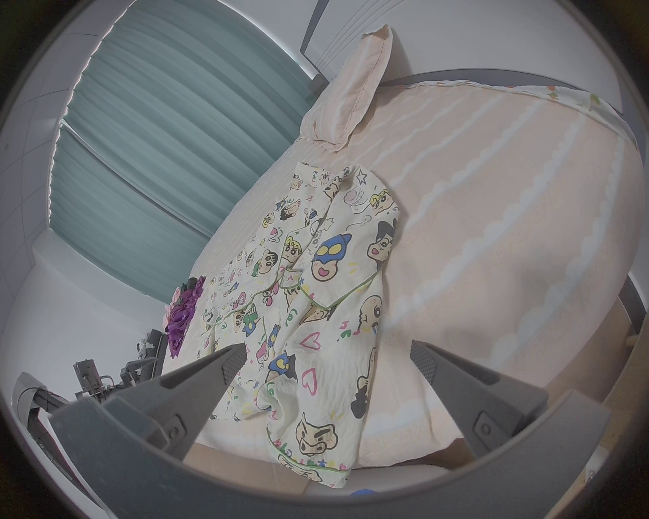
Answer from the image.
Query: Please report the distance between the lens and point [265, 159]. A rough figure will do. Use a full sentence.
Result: The depth at point [265, 159] is 136 centimeters.
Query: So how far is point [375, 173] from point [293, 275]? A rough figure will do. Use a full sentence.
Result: The estimated distance from point [293, 275] to point [375, 173] is 21 centimeters.
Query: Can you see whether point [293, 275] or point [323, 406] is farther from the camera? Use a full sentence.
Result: As for point [293, 275] and point [323, 406], the farther away is point [293, 275].
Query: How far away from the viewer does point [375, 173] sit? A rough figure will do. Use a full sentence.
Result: Point [375, 173] appears at a camera distance of 27 centimeters.
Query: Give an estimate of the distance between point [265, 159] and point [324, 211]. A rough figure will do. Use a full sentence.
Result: The segment joining point [265, 159] and point [324, 211] has a length of 144 centimeters.
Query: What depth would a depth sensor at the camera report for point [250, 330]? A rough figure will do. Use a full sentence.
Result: The camera is separated from point [250, 330] by 27 centimeters.
